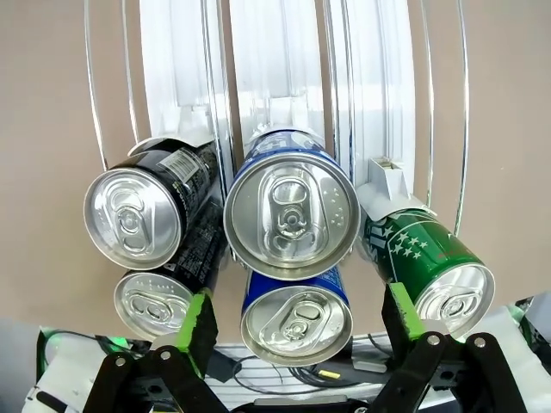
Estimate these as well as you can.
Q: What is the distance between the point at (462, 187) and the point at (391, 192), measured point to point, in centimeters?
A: 10.6
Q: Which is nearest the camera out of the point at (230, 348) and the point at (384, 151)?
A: point at (384, 151)
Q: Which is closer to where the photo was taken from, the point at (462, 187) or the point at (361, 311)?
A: point at (462, 187)
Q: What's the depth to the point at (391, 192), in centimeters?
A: 20.7
